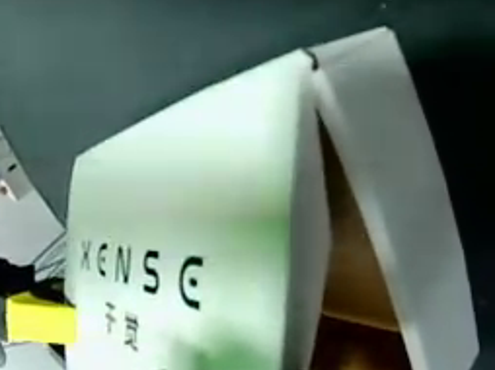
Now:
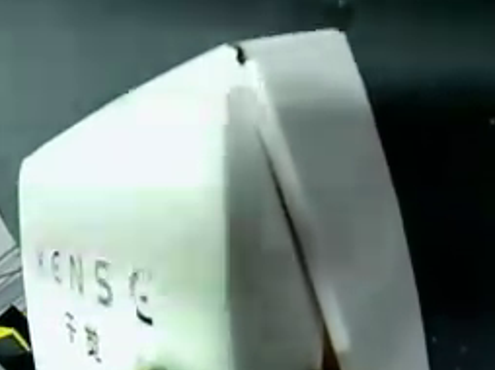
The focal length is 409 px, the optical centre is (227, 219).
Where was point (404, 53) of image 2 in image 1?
[436, 39]
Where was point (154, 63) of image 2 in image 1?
[198, 55]
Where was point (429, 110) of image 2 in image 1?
[463, 90]
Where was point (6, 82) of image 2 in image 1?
[45, 79]
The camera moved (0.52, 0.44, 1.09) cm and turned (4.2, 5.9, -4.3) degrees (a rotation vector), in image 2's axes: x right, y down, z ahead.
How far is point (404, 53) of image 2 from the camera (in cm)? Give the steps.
Same point in image 1: (436, 39)
Lens distortion: too large to triangulate
Estimated depth: about 9.0 cm
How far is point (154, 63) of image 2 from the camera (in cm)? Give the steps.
Same point in image 1: (198, 55)
Lens distortion: too large to triangulate
Estimated depth: about 16.0 cm
